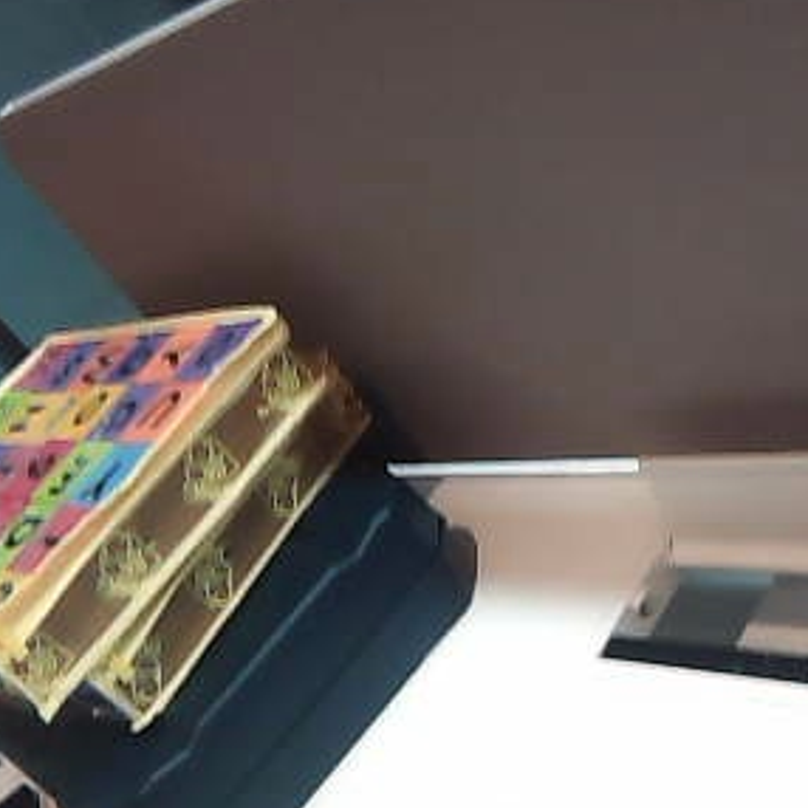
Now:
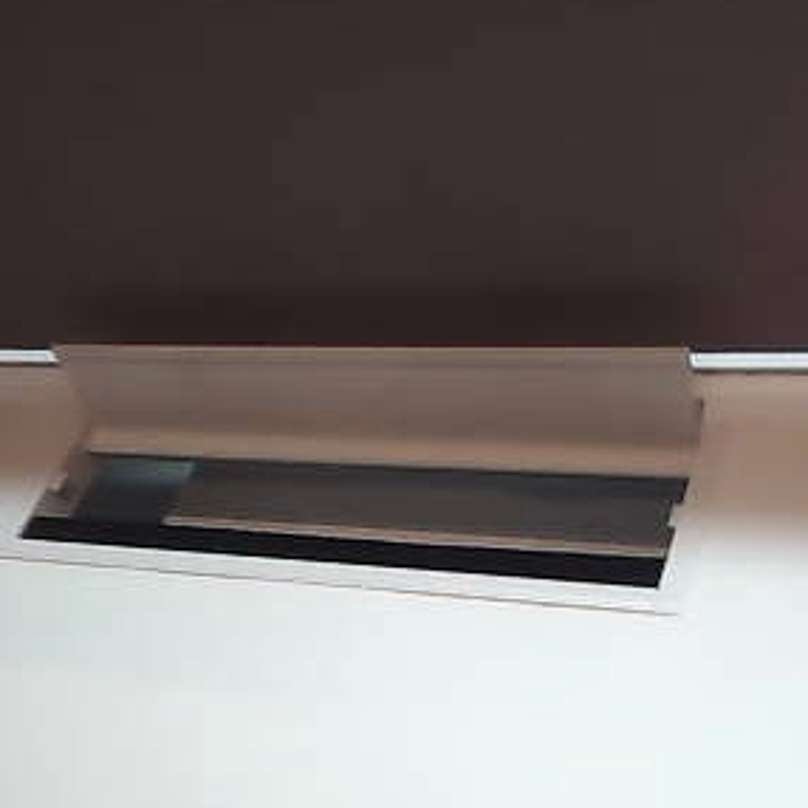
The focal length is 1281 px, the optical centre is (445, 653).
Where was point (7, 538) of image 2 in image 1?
[590, 657]
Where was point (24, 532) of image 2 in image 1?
[605, 652]
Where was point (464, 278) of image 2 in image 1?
out of view
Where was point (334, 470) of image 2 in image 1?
out of view
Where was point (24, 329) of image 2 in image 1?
[609, 441]
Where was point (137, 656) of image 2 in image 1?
[717, 800]
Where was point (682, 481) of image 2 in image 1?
out of view
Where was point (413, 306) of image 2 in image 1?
out of view
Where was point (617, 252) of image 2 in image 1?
out of view
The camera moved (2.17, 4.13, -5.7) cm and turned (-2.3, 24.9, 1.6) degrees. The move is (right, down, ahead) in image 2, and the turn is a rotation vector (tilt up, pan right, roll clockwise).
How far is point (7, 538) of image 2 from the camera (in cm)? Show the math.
Match in image 1: (590, 657)
Lens distortion: small
Without the rotation = (590, 657) rotated by (2.3, -24.9, -1.6) degrees = (17, 608)
Parallax in y = 608 - 538 = 70 px
Pixels from centre = 608 - 653 = -45 px
Depth = (focal length · move down - pixels from centre · move ahead) / parallax = (1281 · 4.13 - (-45) · (-5.7)) / 70 = (5290.53 - 256.5) / 70 = 5034.03 / 70 = 71.9 cm
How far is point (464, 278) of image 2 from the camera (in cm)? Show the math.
Match in image 1: out of view, so can't triangulate
Estimated depth ≈ 64.1 cm
